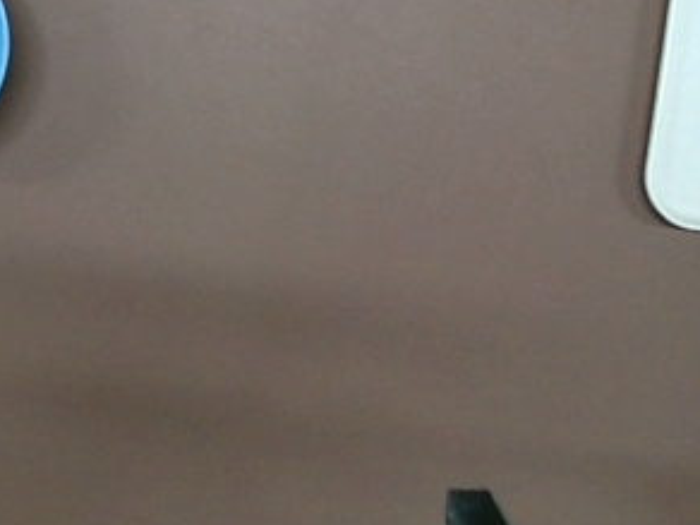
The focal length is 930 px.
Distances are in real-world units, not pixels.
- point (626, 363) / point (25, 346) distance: 379mm
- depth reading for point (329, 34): 563mm
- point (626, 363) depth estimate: 620mm
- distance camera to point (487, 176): 590mm
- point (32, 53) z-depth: 542mm
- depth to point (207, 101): 560mm
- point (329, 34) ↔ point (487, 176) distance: 132mm
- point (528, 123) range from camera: 588mm
